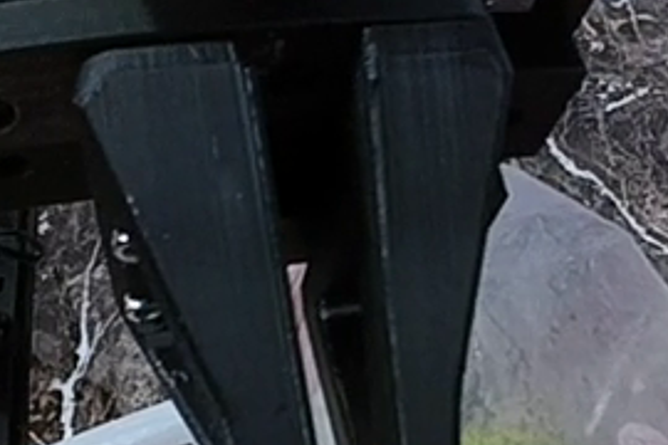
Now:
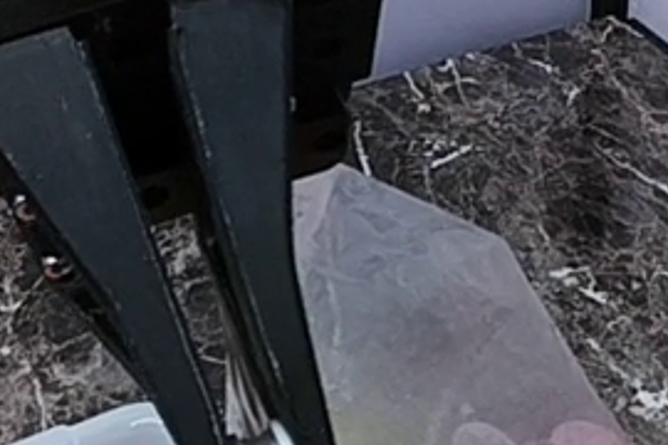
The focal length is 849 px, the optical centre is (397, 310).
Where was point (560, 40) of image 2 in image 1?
out of view
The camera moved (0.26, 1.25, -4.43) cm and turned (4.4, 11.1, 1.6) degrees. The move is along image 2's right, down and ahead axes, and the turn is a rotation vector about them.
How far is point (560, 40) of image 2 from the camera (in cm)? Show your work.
In image 1: out of view, so can't triangulate
Depth ~ 76.1 cm
